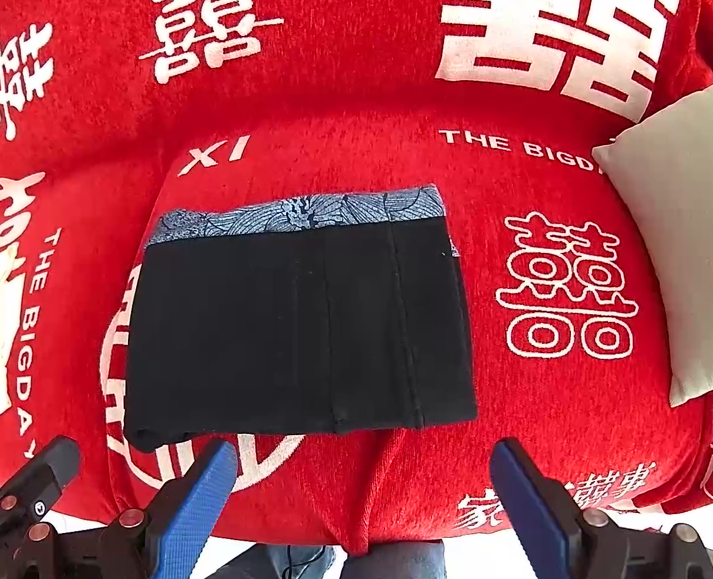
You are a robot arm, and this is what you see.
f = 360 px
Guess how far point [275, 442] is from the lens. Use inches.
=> 11 in.
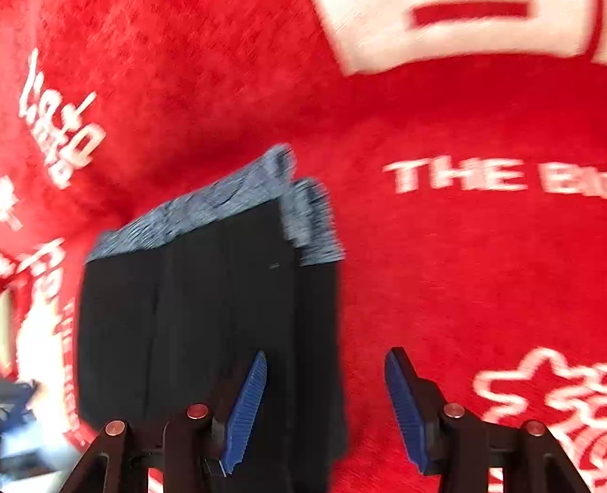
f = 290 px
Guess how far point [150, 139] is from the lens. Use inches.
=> 9 in.
